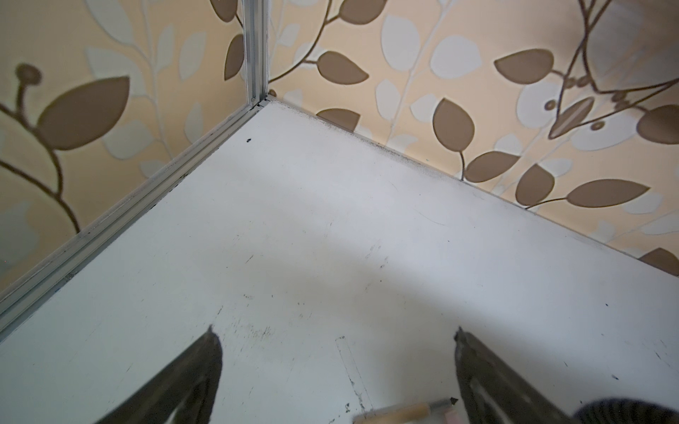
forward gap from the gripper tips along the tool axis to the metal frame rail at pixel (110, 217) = 23.9 centimetres.
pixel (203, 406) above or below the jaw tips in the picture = Below.
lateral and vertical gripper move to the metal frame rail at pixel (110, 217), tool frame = Left by 32.0 centimetres, then down by 6.9 centimetres.
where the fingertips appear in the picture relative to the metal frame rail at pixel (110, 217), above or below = Below.
